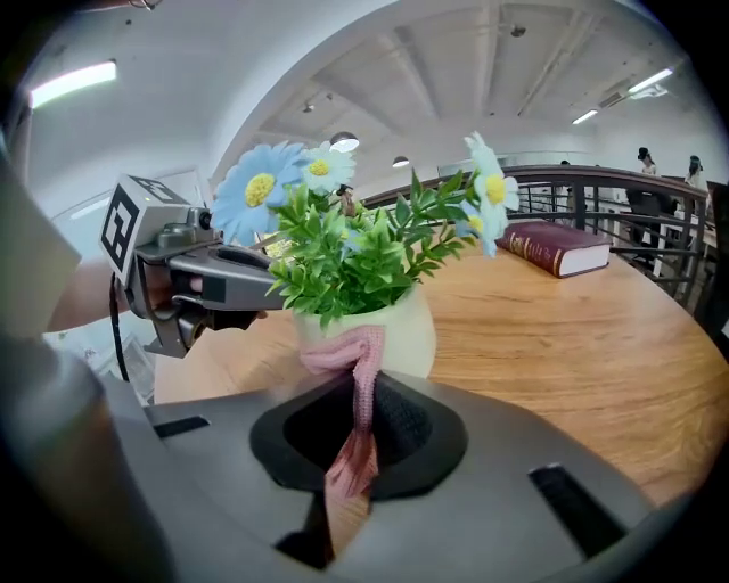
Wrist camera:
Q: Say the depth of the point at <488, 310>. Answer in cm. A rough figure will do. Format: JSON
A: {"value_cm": 18}
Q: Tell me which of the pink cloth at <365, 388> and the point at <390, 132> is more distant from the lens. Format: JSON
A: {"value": "point at <390, 132>"}
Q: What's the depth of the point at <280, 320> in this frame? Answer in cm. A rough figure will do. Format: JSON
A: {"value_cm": 29}
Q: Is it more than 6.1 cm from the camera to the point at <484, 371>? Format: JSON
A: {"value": true}
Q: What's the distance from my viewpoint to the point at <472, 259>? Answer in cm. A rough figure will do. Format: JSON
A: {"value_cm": 32}
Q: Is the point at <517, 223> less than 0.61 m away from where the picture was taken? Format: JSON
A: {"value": true}
